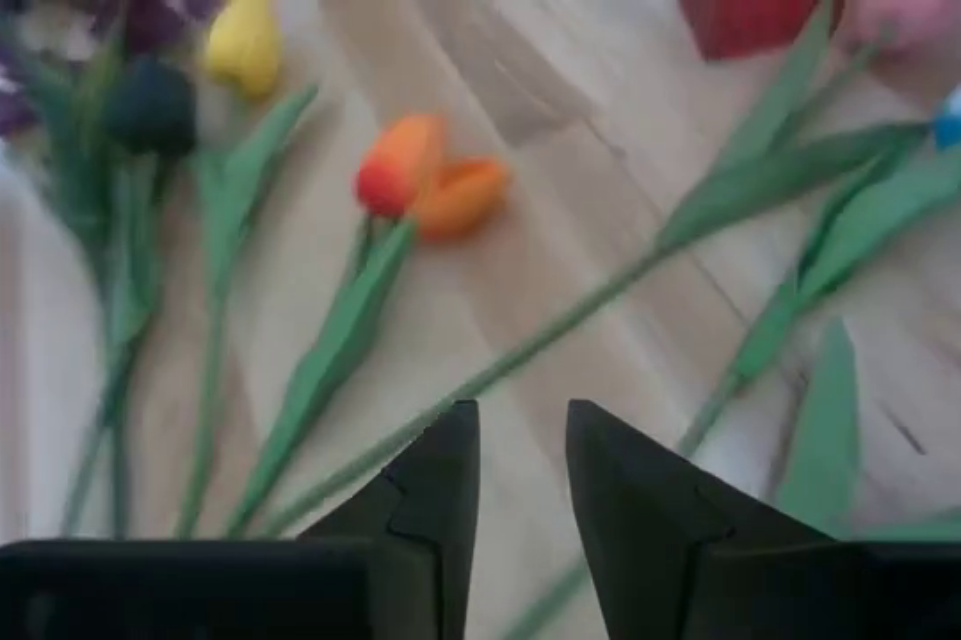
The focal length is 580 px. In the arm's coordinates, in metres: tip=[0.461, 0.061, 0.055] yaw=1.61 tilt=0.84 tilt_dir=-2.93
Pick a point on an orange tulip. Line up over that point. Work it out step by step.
Orange tulip: pixel (401, 166)
Spot straight below the gripper: (550, 490)
Gap right in the image ~ -0.044 m
Gap up in the image ~ 0.108 m
Image right, in the arm's axes = (cos(yaw), sin(yaw)) = (cos(1.61), sin(1.61)) = (-0.039, 0.999)
Image up, in the arm's axes = (-sin(yaw), cos(yaw)) = (-0.999, -0.039)
Move = gap right * image right + gap up * image up = -0.044 * (-0.039, 0.999) + 0.108 * (-0.999, -0.039) = (-0.106, -0.048) m
Target = tip + move = (0.461, 0.061) + (-0.106, -0.048) = (0.355, 0.013) m
Length of the move = sqrt((-0.106)**2 + (-0.048)**2) = 0.116 m
Lined up to begin with (within 0.02 m)? 0.116 >= 0.02, so no
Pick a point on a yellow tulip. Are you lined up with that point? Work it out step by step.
Yellow tulip: pixel (242, 41)
Spot straight below the gripper: (550, 490)
Gap right in the image ~ -0.125 m
Gap up in the image ~ 0.199 m
Image right, in the arm's axes = (cos(yaw), sin(yaw)) = (cos(1.61), sin(1.61)) = (-0.039, 0.999)
Image up, in the arm's axes = (-sin(yaw), cos(yaw)) = (-0.999, -0.039)
Move = gap right * image right + gap up * image up = -0.125 * (-0.039, 0.999) + 0.199 * (-0.999, -0.039) = (-0.194, -0.133) m
Target = tip + move = (0.461, 0.061) + (-0.194, -0.133) = (0.267, -0.072) m
Length of the move = sqrt((-0.194)**2 + (-0.133)**2) = 0.235 m
Lined up (within 0.02 m)? 0.235 >= 0.02, so no
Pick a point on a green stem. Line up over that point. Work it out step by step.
Green stem: pixel (219, 303)
Spot straight below the gripper: (550, 490)
Gap right in the image ~ -0.126 m
Gap up in the image ~ 0.078 m
Image right, in the arm's axes = (cos(yaw), sin(yaw)) = (cos(1.61), sin(1.61)) = (-0.039, 0.999)
Image up, in the arm's axes = (-sin(yaw), cos(yaw)) = (-0.999, -0.039)
Move = gap right * image right + gap up * image up = -0.126 * (-0.039, 0.999) + 0.078 * (-0.999, -0.039) = (-0.073, -0.129) m
Target = tip + move = (0.461, 0.061) + (-0.073, -0.129) = (0.388, -0.068) m
Length of the move = sqrt((-0.073)**2 + (-0.129)**2) = 0.148 m
Lined up to begin with (within 0.02 m)? 0.148 >= 0.02, so no
